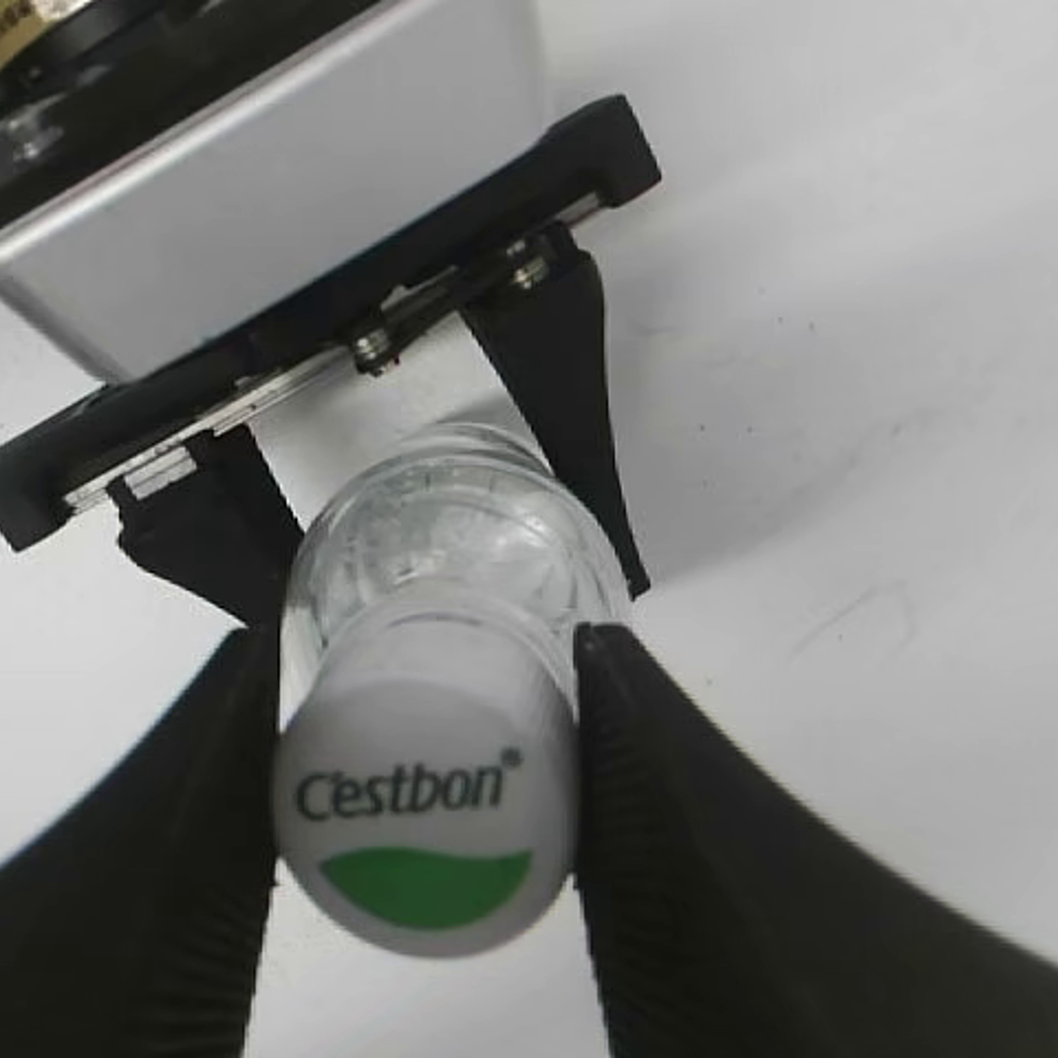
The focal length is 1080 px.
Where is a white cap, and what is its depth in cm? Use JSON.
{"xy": [428, 759], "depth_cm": 10.2}
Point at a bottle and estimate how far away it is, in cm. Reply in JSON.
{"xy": [389, 651], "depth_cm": 10.7}
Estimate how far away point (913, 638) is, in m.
0.278
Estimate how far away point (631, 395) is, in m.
0.278
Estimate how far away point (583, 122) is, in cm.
20.0
